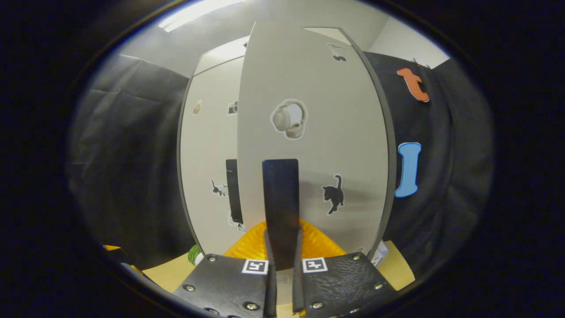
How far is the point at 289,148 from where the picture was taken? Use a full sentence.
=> From where the picture was taken, the point at 289,148 is about 15.5 centimeters away.
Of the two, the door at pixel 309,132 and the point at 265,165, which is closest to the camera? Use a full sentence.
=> The nearer to the camera, of the door at pixel 309,132 and the point at 265,165, is the point at 265,165.
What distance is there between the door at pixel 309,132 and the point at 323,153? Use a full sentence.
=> Between the door at pixel 309,132 and the point at 323,153, the distance is 3.1 centimeters.
